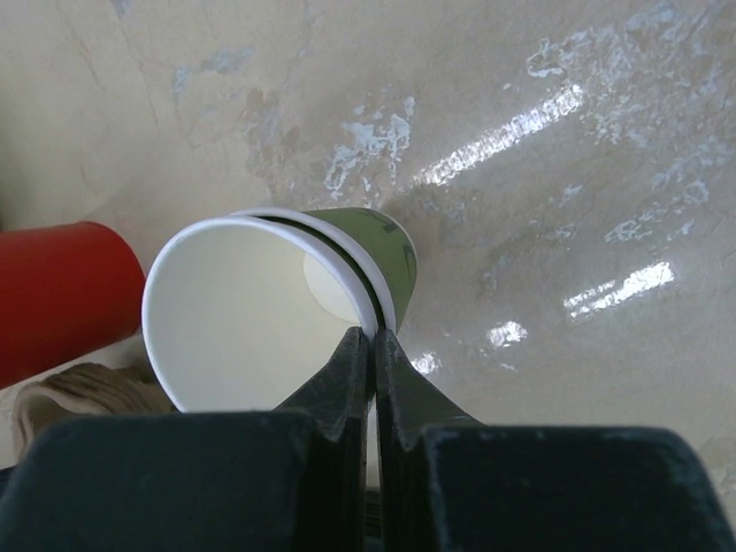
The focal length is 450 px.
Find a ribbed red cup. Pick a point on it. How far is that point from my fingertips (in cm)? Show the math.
Where the fingertips would meet: pixel (372, 337), depth ≈ 14.9 cm
Ribbed red cup: pixel (70, 276), depth ≈ 31.6 cm
Forward = object depth - fingertip depth = 31.6 - 14.9 = 16.7 cm
Right of the fingertips ≈ -21.5 cm
Down from the fingertips ≈ -2.2 cm
Total distance = sqrt(forward^2 + right^2 + down^2) = sqrt(16.7^2 + (-21.5)^2 + (-2.2)^2) = 27.3 cm
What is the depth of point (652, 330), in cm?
26.3
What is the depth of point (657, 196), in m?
0.247
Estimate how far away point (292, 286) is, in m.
0.221
